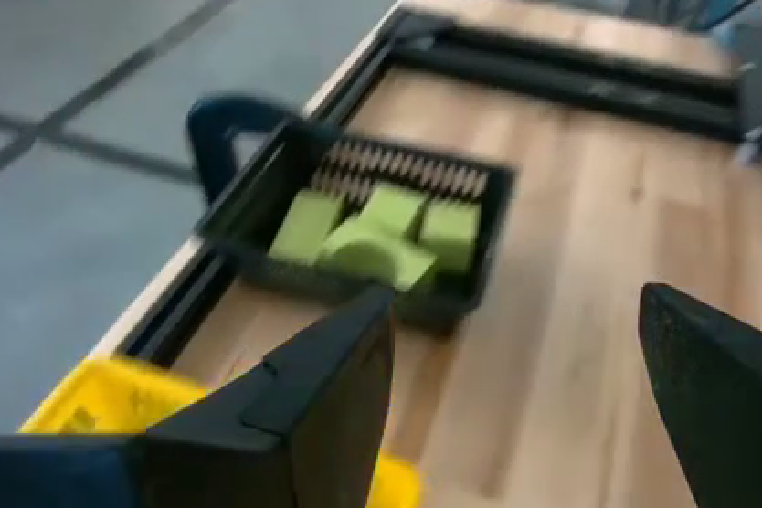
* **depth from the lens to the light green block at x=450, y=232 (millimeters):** 351
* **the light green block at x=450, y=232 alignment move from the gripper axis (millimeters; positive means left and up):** (+24, -76)
